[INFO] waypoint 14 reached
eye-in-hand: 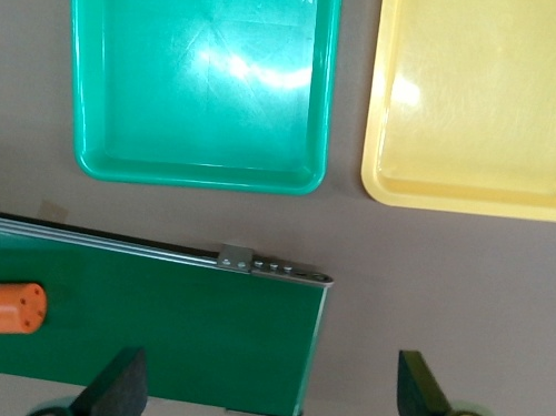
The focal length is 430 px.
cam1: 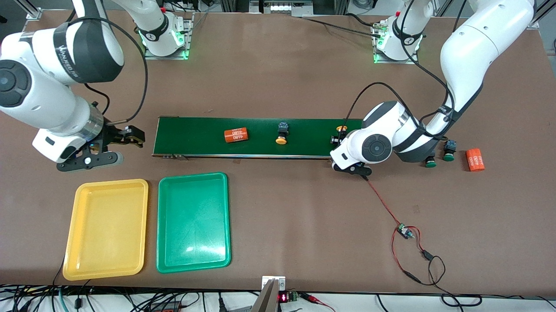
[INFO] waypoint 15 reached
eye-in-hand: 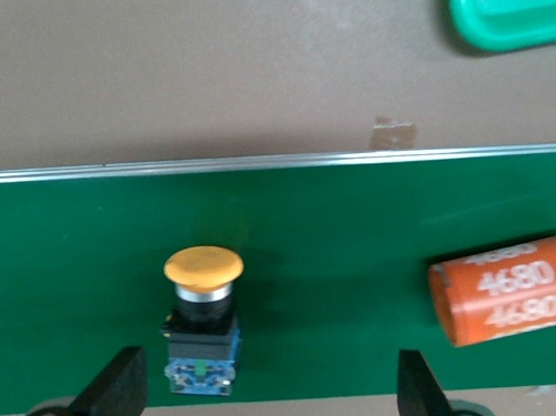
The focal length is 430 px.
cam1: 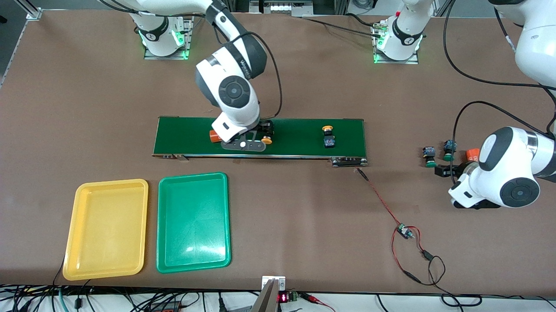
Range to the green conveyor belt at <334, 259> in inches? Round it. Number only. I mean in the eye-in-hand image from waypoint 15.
9

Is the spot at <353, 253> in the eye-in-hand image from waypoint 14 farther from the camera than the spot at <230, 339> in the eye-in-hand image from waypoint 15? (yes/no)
Yes

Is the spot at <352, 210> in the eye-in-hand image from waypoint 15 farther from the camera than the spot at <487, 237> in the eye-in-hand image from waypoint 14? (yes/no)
No

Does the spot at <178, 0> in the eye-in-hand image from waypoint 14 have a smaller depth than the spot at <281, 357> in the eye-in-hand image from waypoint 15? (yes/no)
No

